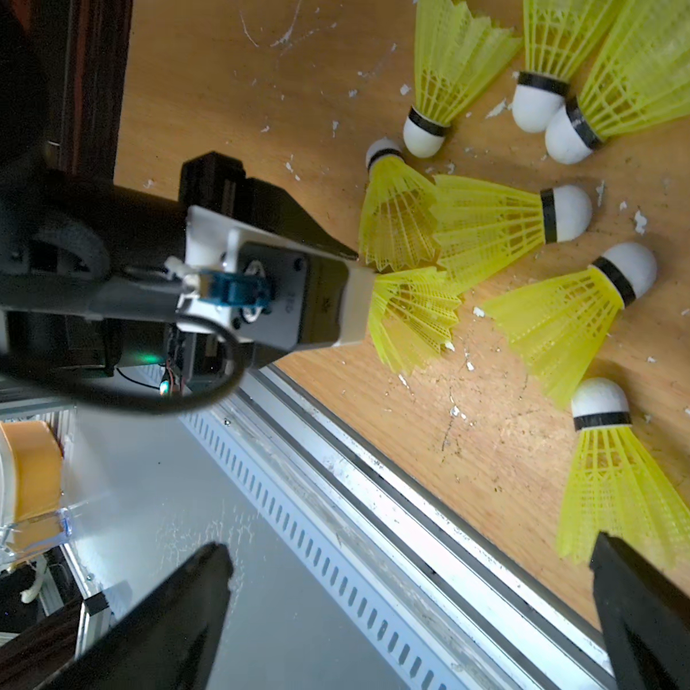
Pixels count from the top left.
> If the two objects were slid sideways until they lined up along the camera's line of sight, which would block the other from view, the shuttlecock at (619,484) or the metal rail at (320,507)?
the shuttlecock
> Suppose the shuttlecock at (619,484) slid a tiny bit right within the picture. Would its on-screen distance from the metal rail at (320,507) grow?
yes
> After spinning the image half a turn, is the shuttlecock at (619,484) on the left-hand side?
yes
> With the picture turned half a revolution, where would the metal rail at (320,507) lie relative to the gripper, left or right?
right
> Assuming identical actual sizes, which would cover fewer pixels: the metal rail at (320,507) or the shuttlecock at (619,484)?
the metal rail
